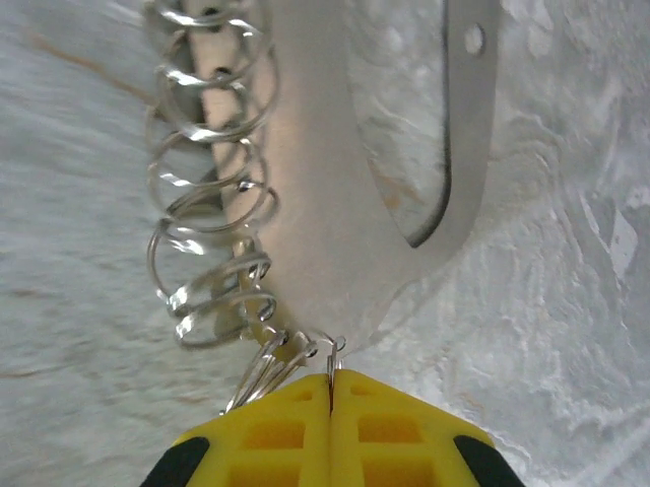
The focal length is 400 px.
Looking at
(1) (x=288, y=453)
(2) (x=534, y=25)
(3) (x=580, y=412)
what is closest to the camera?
(1) (x=288, y=453)

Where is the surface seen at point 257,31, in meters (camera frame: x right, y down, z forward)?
(-0.014, -0.043, 0.079)

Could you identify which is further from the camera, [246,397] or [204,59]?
[246,397]

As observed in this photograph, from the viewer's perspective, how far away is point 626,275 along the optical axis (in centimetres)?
18.4

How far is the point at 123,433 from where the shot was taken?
8.8 centimetres

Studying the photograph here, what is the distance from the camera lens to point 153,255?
3.20 inches

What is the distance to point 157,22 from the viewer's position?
0.233 ft

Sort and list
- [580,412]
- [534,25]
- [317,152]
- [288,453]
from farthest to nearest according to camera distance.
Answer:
1. [580,412]
2. [534,25]
3. [317,152]
4. [288,453]

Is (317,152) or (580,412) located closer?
(317,152)

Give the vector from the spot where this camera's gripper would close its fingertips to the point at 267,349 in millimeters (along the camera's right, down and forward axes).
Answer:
(-16, -9, 5)

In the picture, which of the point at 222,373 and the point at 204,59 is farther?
the point at 222,373

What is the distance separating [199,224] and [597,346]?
197 millimetres

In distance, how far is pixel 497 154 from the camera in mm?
121

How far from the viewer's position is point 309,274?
0.100 m

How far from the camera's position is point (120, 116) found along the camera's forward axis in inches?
2.84

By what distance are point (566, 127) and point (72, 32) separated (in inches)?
5.59

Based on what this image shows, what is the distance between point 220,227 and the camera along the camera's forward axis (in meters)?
0.086

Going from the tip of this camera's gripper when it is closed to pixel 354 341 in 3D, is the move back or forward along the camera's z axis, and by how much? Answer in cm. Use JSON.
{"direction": "forward", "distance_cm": 2.0}

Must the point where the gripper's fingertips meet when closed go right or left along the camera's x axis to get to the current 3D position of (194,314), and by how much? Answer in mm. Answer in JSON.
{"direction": "left", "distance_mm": 31}

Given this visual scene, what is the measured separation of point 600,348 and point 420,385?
4.62 inches

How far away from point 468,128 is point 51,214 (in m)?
0.104

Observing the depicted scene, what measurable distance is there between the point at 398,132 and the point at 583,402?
0.599 feet

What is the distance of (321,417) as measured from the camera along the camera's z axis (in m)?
0.070

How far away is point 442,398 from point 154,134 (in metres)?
0.125

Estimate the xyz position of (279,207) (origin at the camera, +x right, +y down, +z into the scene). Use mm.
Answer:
(-11, -8, 91)

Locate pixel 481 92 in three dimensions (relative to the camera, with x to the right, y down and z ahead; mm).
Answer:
(44, -43, 112)

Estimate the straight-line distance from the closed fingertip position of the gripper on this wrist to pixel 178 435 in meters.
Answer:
0.038
